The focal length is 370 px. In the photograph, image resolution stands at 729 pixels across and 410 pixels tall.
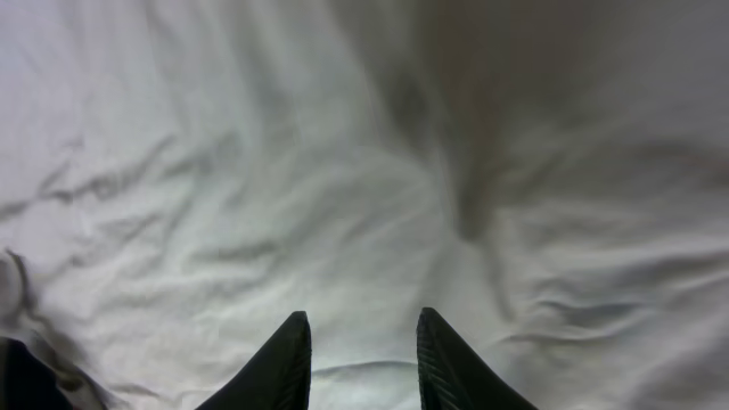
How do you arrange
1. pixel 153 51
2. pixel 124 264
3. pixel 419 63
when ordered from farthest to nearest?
pixel 124 264, pixel 153 51, pixel 419 63

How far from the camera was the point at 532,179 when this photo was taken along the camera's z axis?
0.11 m

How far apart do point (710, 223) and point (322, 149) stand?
0.395 ft

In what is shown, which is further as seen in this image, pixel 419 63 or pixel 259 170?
pixel 259 170

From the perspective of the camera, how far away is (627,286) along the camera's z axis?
0.370 feet

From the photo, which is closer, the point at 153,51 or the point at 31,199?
the point at 153,51

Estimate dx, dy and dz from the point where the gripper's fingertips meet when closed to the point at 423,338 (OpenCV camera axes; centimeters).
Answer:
(1.5, -0.3, -0.8)

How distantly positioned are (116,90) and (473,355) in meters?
0.21

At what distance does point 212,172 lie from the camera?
0.18 meters

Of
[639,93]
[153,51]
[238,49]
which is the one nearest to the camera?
[639,93]

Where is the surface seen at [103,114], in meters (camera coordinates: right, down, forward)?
(-0.143, -0.049, 0.202)

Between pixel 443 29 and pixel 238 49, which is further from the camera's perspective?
pixel 238 49

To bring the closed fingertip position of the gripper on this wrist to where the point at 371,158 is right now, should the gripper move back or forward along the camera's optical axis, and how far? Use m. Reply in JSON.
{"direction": "forward", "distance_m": 0.041}

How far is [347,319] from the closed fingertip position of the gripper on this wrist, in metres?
0.08

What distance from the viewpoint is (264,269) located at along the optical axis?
0.19 metres

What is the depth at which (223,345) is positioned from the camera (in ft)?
0.79

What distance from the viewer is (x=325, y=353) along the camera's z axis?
194 millimetres

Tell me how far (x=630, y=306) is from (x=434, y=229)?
6.5 centimetres

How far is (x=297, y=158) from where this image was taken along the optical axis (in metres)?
0.15

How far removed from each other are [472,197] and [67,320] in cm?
42.6

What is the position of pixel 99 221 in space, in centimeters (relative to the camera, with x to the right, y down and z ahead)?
(-18.0, 1.3, 25.3)

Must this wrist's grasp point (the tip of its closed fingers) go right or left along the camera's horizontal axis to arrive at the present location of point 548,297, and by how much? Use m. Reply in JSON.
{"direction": "right", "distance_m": 0.064}

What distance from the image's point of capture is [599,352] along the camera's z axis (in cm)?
12.5

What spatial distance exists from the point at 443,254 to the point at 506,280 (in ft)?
0.08

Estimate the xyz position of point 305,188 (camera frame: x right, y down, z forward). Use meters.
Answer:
(-0.023, -0.006, 0.156)

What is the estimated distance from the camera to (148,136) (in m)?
0.19

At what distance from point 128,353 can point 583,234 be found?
0.37m
